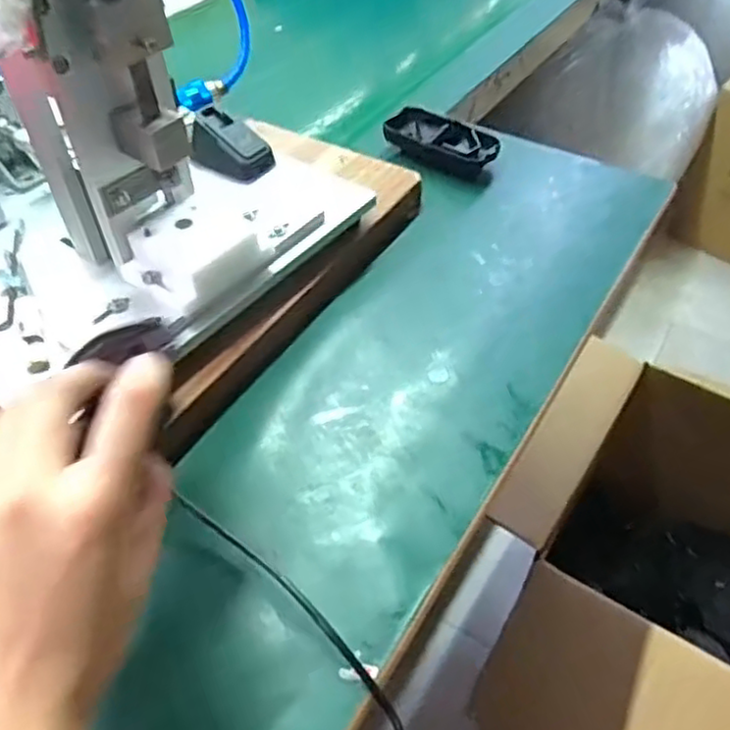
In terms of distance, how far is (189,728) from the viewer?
333 mm

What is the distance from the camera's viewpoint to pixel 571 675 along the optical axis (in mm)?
708

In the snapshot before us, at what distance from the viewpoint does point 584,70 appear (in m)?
1.328

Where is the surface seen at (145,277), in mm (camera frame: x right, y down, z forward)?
(-141, -57, 440)

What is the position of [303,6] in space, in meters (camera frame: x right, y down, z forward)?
(-0.110, -0.643, 1.226)

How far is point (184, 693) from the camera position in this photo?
0.342 metres

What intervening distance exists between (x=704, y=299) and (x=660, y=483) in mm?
759

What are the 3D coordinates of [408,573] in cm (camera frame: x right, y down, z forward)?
(2.5, 11.7, 38.4)

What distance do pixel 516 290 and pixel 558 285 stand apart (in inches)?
1.29

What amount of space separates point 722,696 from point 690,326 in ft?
3.553

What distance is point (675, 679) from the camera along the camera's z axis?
2.193 ft

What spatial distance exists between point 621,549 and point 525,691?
0.368m

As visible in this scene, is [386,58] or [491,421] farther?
[386,58]

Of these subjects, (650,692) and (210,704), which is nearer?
(210,704)

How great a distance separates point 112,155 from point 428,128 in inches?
13.77

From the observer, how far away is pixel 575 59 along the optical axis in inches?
52.17

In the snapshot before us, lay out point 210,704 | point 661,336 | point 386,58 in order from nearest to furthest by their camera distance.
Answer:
1. point 210,704
2. point 386,58
3. point 661,336

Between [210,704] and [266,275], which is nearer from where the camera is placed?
[210,704]

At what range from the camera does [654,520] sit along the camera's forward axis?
3.262 ft

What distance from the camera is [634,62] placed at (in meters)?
1.317

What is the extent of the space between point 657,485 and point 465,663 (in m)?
0.407

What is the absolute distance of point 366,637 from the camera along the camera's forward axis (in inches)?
14.24

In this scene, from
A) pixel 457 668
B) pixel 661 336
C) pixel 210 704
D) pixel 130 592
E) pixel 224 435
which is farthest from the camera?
pixel 661 336
